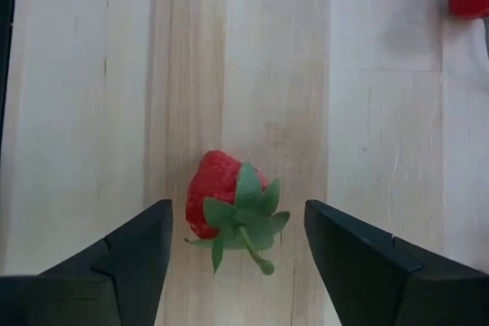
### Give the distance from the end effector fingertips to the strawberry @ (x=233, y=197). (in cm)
2.1 centimeters

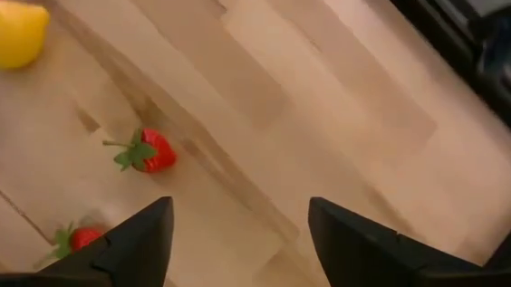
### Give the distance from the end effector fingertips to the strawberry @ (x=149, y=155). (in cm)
14.2 centimeters

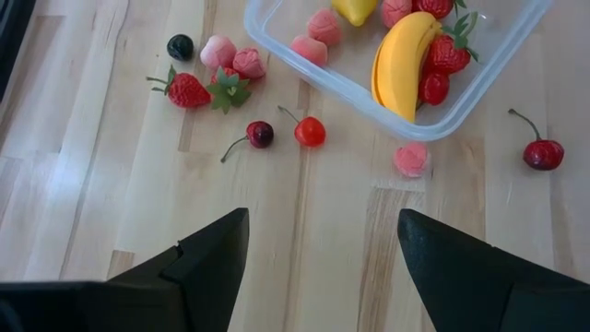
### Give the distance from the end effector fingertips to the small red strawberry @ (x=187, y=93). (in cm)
20.8 centimeters

